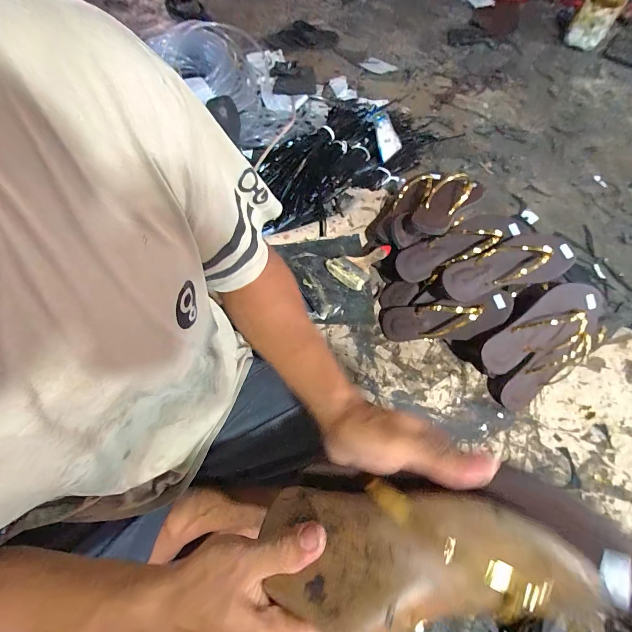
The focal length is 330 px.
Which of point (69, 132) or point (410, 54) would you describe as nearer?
point (69, 132)

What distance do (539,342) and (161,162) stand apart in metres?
0.609

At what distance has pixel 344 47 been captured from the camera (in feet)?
3.959

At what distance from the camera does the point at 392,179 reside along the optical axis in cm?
87.7

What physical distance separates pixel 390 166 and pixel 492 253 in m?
0.430

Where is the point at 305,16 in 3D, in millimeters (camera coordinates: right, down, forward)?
(-41, -1200, 1320)

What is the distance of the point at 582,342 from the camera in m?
0.581

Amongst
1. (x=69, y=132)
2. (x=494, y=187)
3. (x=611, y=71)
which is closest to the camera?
(x=69, y=132)

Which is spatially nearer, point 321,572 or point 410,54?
point 321,572

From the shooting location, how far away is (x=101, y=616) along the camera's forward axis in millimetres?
239

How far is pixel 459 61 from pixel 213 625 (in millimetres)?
1503

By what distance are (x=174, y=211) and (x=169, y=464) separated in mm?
325

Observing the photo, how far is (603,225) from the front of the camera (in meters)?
0.840

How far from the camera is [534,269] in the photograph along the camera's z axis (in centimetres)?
56.1

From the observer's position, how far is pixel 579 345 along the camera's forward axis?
0.575m

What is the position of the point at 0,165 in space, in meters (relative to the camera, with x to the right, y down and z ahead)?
(-0.137, -0.065, 0.144)

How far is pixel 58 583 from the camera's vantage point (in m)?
0.258

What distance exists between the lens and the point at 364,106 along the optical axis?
986mm

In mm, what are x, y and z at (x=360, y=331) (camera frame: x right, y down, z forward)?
(95, 34, 707)

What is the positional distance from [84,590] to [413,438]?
277 millimetres

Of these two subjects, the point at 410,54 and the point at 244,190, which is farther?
the point at 410,54

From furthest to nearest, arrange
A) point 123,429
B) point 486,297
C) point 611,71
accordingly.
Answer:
1. point 611,71
2. point 486,297
3. point 123,429

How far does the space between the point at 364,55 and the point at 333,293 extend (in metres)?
1.097
